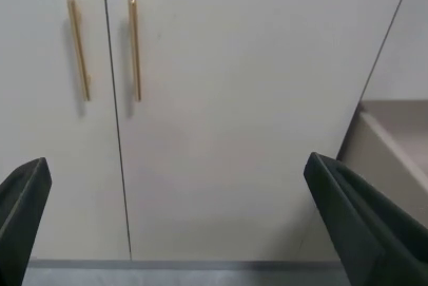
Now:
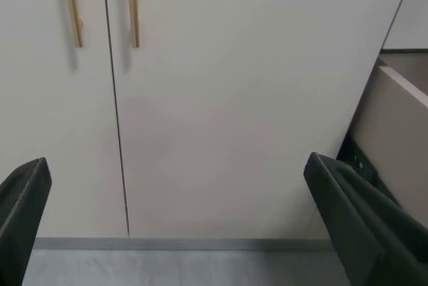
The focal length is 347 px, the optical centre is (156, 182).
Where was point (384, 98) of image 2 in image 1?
[364, 142]
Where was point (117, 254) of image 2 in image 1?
[120, 273]
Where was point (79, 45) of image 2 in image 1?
[87, 99]
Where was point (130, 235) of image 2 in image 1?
[132, 258]
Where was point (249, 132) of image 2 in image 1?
[242, 168]
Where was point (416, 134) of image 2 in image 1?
[391, 181]
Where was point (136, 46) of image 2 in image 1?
[139, 100]
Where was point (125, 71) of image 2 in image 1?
[129, 117]
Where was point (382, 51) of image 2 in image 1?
[363, 95]
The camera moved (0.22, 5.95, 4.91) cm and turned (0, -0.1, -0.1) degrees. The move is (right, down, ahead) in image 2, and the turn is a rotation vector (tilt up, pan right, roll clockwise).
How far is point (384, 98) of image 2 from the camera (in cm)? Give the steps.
Match in image 1: (364, 142)
Lens distortion: small
Without the rotation = (364, 142) rotated by (0, 0.1, 0.1) degrees = (365, 142)
Disparity in y = 142 - 98 = 44 px
Pixels from centre = 142 - 182 = -40 px
Depth = (focal length · move down - pixels from centre · move ahead) / disparity = (347 · 5.95 - (-40) · 4.91) / 44 = (2064.65 - (-196.4)) / 44 = 2261.05 / 44 = 51.4 cm
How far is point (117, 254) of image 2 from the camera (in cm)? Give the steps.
Match in image 1: (120, 273)
Lens distortion: small
Without the rotation = (120, 273) rotated by (0, 0.1, 0.1) degrees = (120, 273)
Disparity in y = 273 - 254 = 19 px
Pixels from centre = 273 - 182 = 91 px
Depth = (focal length · move down - pixels from centre · move ahead) / disparity = (347 · 5.95 - 91 · 4.91) / 19 = (2064.65 - 446.81) / 19 = 1617.84 / 19 = 85.1 cm
